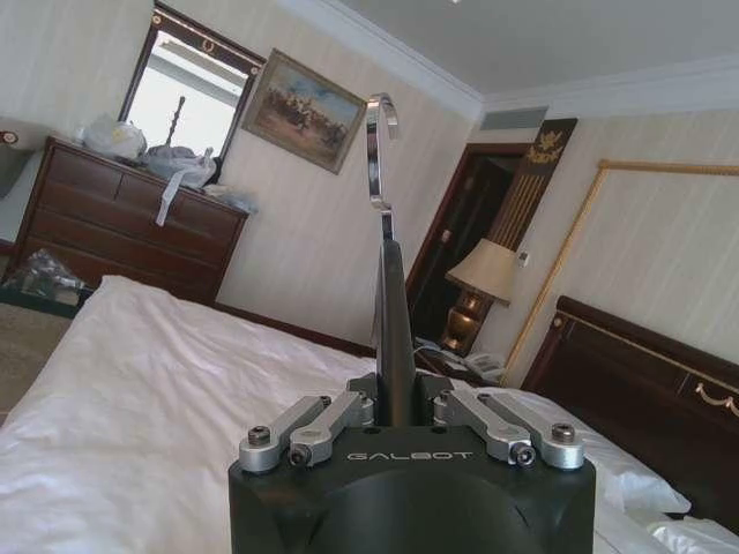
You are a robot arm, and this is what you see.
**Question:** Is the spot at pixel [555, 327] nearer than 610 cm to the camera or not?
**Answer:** Yep

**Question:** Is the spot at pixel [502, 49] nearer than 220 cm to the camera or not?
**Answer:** Nope

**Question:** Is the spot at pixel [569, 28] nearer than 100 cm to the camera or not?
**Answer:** Nope

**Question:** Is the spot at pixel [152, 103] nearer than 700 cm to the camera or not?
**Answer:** Yep

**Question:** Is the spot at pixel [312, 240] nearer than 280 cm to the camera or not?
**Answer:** Nope

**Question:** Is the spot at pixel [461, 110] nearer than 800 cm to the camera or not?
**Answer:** Yep

